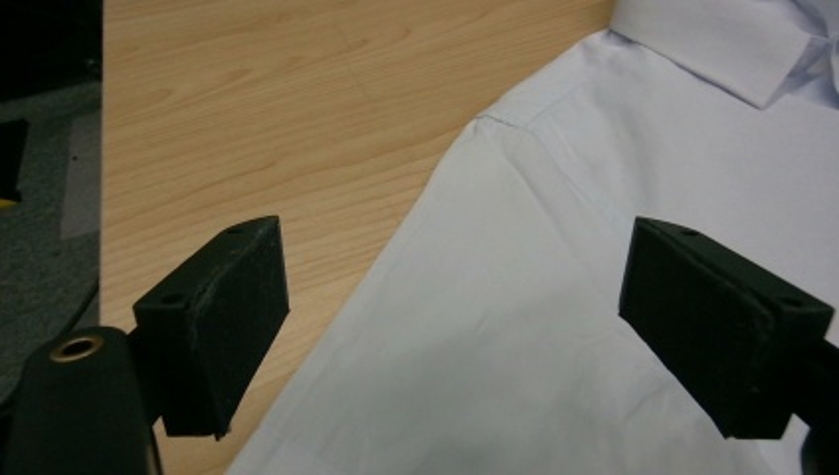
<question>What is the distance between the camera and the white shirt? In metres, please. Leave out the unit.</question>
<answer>0.176</answer>
